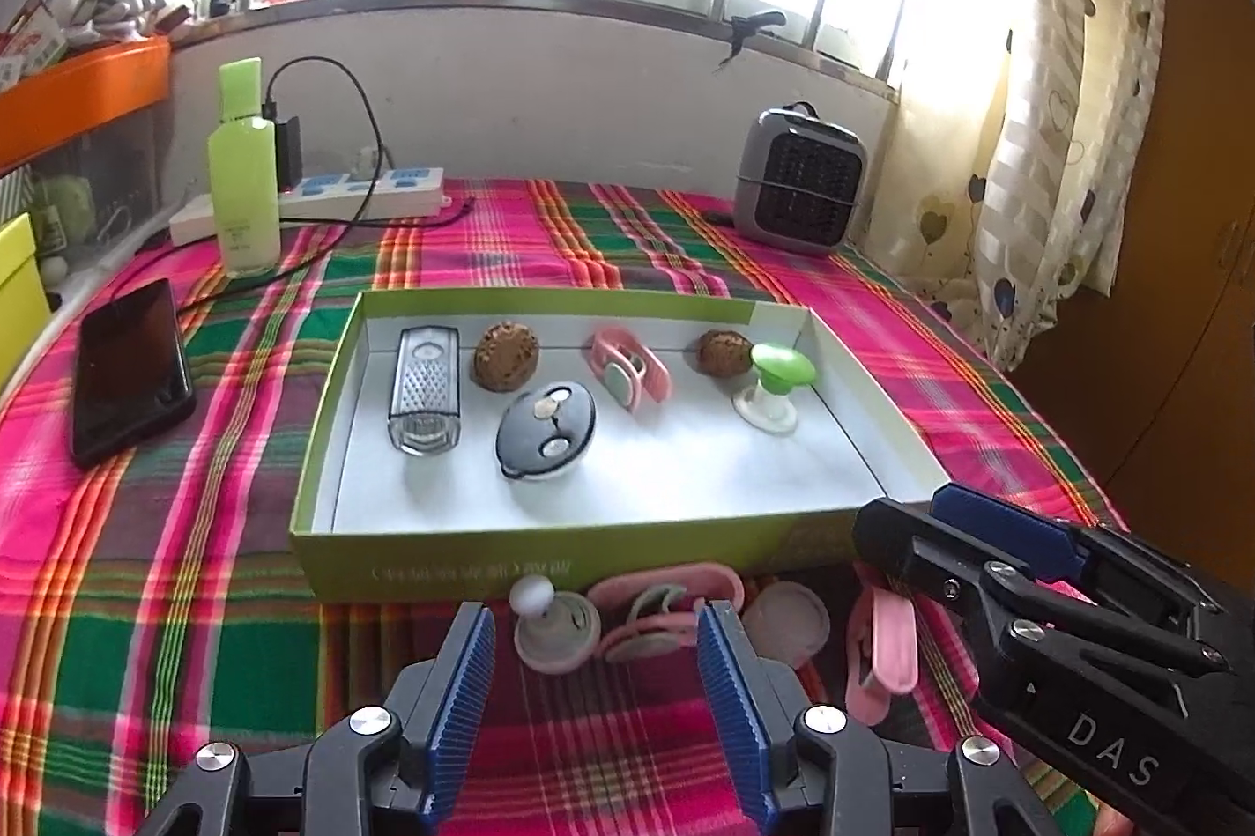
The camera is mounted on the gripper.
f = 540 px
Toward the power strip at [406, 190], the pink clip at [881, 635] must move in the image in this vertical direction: up.
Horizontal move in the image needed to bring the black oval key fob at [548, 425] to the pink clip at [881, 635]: right.
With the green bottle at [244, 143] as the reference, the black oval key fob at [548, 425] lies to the right in the picture.
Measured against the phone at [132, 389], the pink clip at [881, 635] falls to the right in the image.
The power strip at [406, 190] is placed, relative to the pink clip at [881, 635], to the left in this shot.
